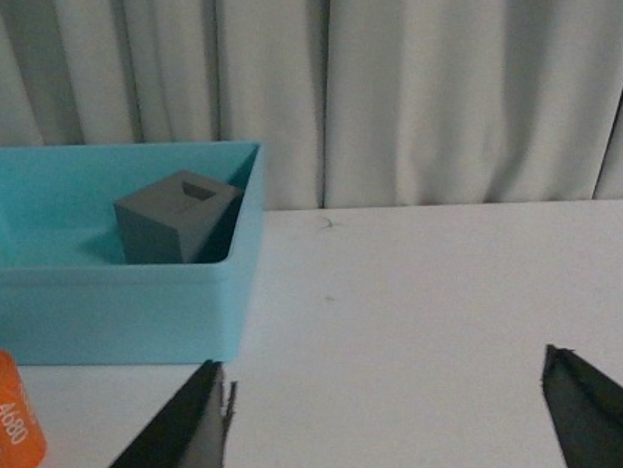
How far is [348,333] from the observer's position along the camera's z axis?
516 millimetres

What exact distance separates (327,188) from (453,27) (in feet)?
0.737

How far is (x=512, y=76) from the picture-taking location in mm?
628

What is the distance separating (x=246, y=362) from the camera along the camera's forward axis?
19.18 inches

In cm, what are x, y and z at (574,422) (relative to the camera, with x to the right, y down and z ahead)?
(4.0, 2.9, 9.0)

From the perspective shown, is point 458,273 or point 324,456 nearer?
point 324,456

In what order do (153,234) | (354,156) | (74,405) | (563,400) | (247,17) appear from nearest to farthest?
(563,400)
(74,405)
(153,234)
(247,17)
(354,156)

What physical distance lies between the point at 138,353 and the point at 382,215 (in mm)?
335

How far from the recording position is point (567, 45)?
59.0cm

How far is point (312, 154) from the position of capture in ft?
2.199

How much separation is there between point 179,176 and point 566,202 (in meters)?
0.457

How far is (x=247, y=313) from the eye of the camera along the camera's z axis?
544 mm

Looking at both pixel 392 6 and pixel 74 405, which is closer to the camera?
pixel 74 405

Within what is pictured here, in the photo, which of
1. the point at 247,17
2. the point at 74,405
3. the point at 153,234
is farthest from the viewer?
the point at 247,17

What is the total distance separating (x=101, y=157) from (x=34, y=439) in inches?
13.06

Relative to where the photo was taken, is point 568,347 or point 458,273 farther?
point 458,273

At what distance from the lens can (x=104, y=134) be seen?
0.644 m

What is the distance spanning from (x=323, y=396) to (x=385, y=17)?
35.6 centimetres

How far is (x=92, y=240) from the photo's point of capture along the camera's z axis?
0.661 metres

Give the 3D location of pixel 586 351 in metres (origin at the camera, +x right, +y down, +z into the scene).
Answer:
(0.229, 0.098, 0.488)

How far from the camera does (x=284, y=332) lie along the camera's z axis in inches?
20.46

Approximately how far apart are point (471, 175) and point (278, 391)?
0.372 metres

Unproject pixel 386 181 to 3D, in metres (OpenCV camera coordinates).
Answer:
(0.088, -0.061, 0.687)
